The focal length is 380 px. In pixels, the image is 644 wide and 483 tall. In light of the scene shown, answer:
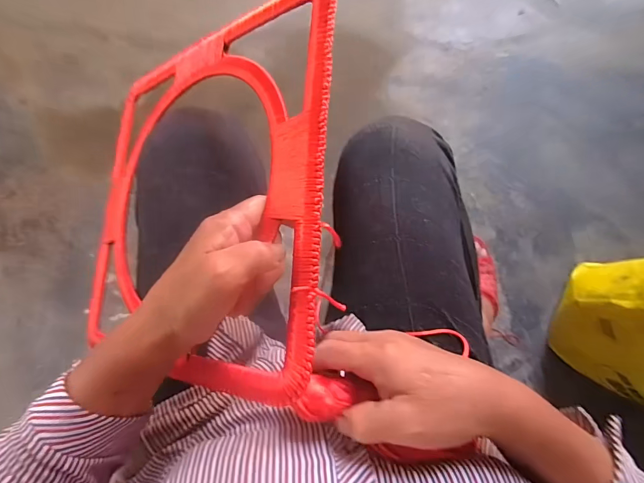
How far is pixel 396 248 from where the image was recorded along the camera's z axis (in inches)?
15.24

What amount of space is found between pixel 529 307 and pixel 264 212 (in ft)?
2.127

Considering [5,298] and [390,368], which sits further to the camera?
[5,298]

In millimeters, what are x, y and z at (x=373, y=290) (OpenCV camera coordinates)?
(52, 50, 389)

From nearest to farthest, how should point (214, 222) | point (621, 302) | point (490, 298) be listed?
point (214, 222), point (621, 302), point (490, 298)

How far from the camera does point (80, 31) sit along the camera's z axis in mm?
856

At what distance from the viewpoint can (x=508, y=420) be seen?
254mm

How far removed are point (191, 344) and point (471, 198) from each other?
65.6 cm

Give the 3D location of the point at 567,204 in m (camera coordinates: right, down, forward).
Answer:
(0.480, -0.072, 0.756)

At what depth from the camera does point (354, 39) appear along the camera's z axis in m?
0.849

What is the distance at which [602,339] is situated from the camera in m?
0.601

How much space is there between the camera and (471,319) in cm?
39.3

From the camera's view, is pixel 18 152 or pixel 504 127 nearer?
pixel 504 127

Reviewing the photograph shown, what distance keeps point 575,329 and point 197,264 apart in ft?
2.207

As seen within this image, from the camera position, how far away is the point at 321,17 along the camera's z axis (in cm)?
28.8

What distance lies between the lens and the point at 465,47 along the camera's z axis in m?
0.834

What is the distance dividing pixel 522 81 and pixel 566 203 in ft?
0.890

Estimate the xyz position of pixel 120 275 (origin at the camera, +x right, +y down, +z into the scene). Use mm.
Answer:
(-222, 37, 408)

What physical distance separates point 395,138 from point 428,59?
490mm

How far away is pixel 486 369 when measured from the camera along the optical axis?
278 millimetres

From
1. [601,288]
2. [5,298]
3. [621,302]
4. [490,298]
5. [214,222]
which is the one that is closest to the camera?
[214,222]

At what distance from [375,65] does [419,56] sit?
3.70 inches

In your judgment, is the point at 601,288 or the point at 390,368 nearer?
the point at 390,368
